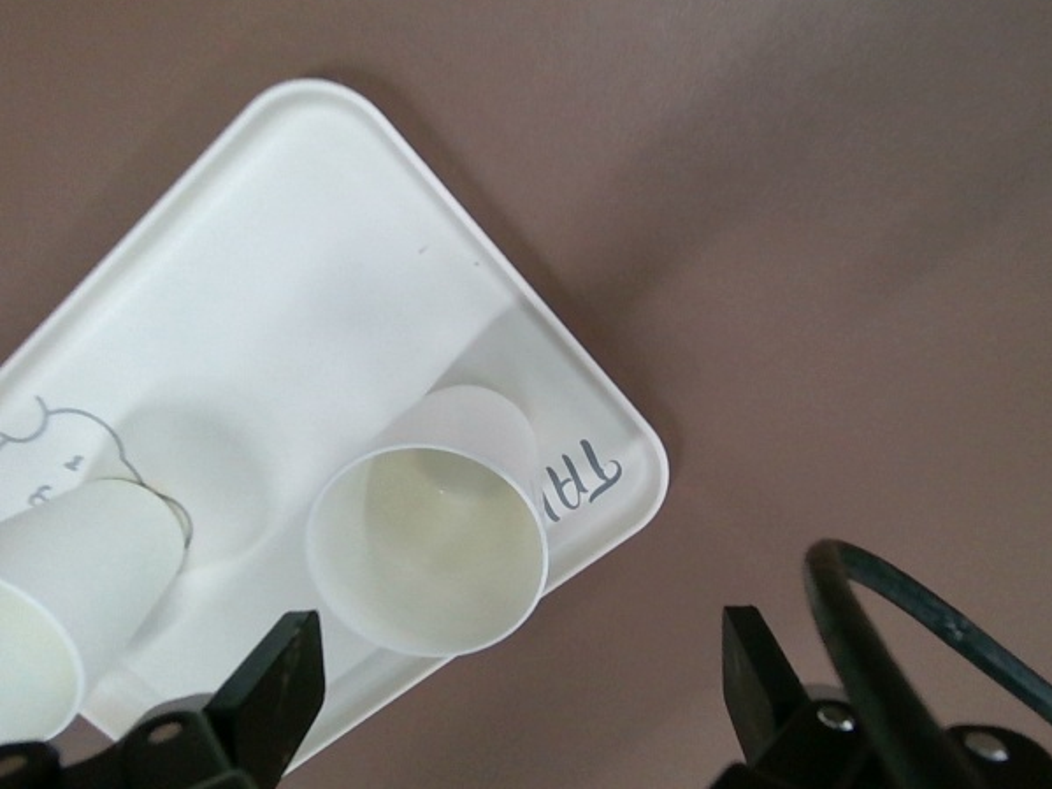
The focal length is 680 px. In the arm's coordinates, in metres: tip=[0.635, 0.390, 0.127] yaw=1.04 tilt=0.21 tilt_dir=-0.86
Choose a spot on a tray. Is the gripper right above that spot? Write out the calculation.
Tray: pixel (281, 282)
Spot straight below the gripper: (542, 499)
Offset right in the picture ~ -0.108 m
Offset up in the picture ~ 0.060 m
Picture right, in the arm's axes = (cos(yaw), sin(yaw)) = (cos(1.04), sin(1.04)) = (0.506, 0.862)
Picture up, in the arm's axes = (-sin(yaw), cos(yaw)) = (-0.862, 0.506)
Move = offset right * picture right + offset up * picture up = -0.108 * (0.506, 0.862) + 0.060 * (-0.862, 0.506) = (-0.106, -0.063) m
Target = tip + move = (0.635, 0.390) + (-0.106, -0.063) = (0.529, 0.327) m
Length of the move = sqrt((-0.106)**2 + (-0.063)**2) = 0.123 m
Lined up (within 0.02 m)? 0.123 >= 0.02, so no
